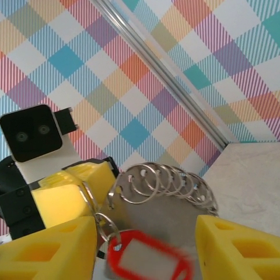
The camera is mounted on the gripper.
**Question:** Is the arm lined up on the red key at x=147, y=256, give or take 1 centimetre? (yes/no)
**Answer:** No

